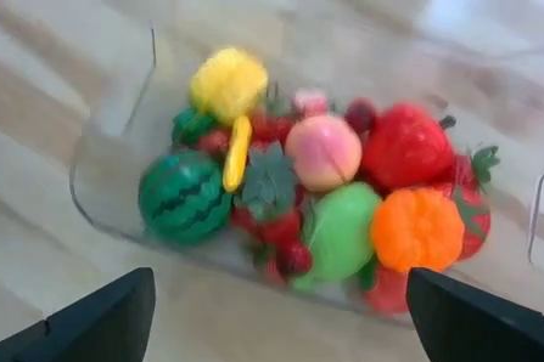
- The striped melon lands on which side, left or right, if the image is flipped top-to-bottom?
A: left B: right
- A: left
- Which way should the wrist camera pan, left or right, to bring the striped melon to the middle of the image?
A: left B: right
- A: left
